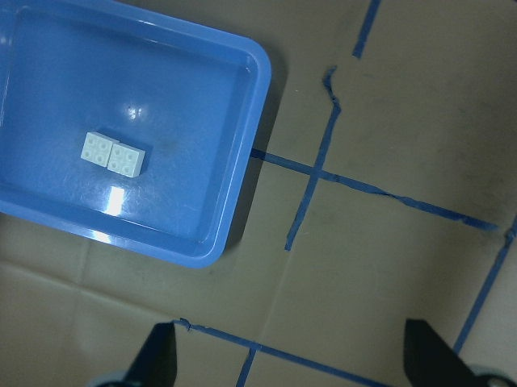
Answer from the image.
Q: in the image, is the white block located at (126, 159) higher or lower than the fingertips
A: Higher.
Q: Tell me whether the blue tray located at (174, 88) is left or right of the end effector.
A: Left.
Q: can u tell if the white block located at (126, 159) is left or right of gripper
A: Left.
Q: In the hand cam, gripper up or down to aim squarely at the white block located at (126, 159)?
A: Up.
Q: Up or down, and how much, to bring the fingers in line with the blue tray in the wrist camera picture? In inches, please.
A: Up by 5.9 in.
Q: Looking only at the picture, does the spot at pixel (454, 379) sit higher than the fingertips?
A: No.
